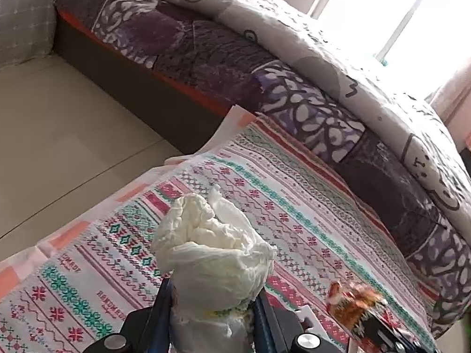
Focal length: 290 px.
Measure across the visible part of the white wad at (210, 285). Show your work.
True size ≈ 3.5 cm
Edges: (172, 293), (269, 274)
Apparent size = √((269 − 172)² + (293 − 274)²) = 99 px
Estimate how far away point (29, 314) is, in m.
0.240
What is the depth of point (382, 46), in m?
1.855
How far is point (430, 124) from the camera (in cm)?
101.5
